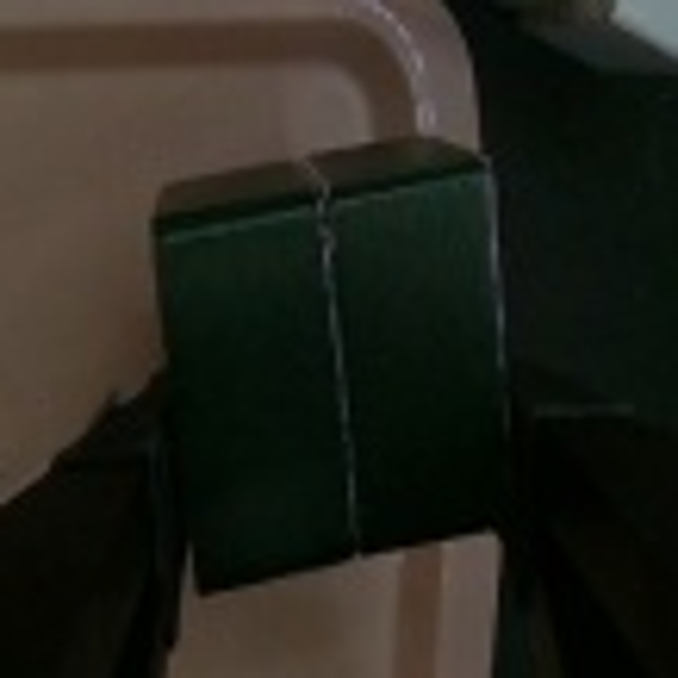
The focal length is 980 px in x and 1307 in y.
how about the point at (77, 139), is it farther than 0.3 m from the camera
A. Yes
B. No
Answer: B. No
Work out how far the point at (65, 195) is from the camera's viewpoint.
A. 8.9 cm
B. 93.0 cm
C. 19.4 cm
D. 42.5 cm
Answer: C. 19.4 cm
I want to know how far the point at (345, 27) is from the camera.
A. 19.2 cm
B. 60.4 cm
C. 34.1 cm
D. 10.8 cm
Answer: A. 19.2 cm
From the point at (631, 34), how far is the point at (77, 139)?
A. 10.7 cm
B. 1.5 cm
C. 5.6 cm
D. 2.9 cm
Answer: A. 10.7 cm
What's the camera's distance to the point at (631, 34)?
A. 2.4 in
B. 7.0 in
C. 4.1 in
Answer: B. 7.0 in
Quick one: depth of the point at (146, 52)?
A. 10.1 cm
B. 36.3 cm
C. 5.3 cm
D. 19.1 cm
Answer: D. 19.1 cm
